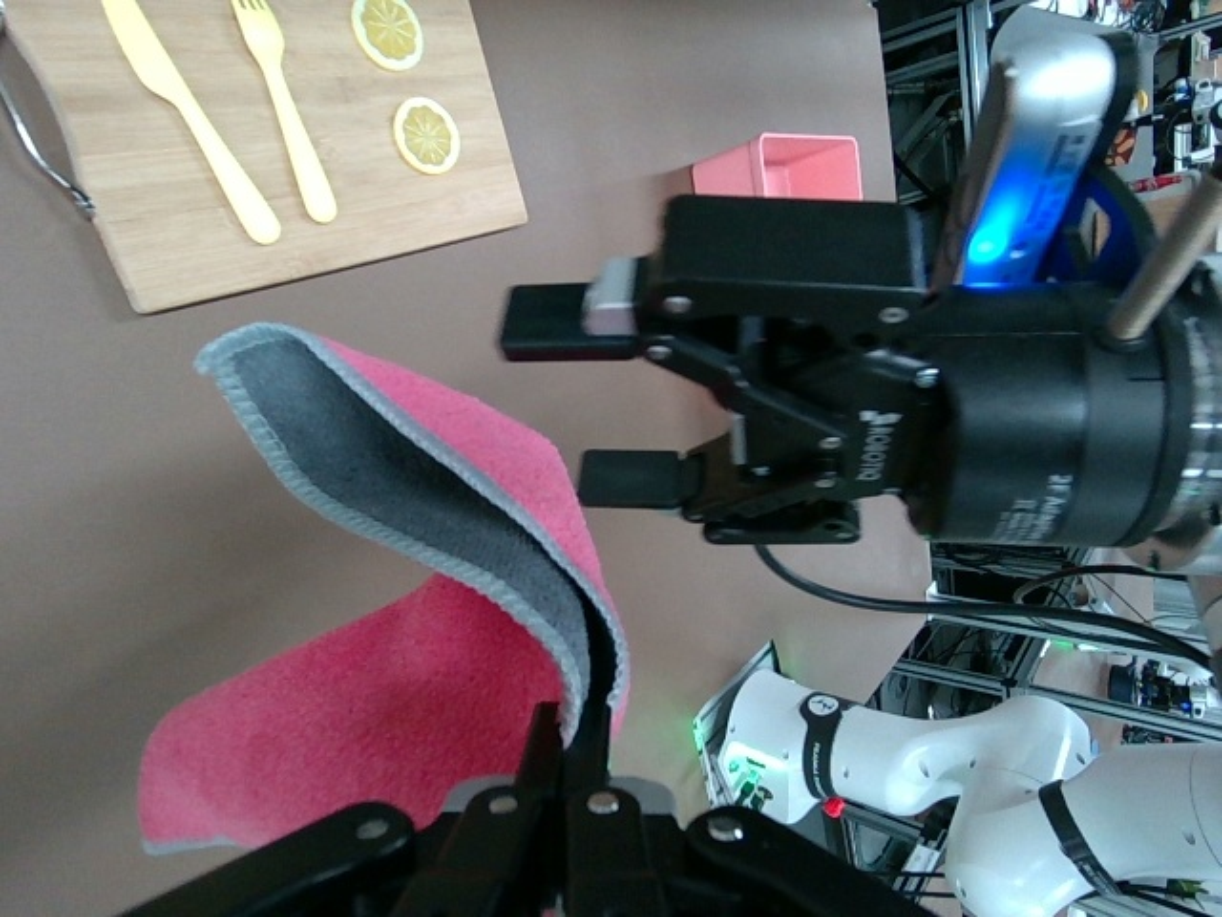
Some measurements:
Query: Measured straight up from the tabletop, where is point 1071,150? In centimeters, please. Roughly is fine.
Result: Around 50 cm
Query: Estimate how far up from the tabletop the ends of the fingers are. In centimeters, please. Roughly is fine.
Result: Around 43 cm
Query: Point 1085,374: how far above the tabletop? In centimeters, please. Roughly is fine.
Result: Around 50 cm
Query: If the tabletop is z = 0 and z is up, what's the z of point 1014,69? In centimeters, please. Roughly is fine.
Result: Around 49 cm
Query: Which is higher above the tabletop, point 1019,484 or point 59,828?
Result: Point 1019,484
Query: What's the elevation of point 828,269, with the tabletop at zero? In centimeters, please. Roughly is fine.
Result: Around 45 cm
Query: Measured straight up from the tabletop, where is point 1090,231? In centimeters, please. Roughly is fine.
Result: Around 50 cm
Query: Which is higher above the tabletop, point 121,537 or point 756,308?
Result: Point 756,308
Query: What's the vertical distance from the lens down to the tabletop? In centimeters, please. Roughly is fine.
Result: Around 55 cm
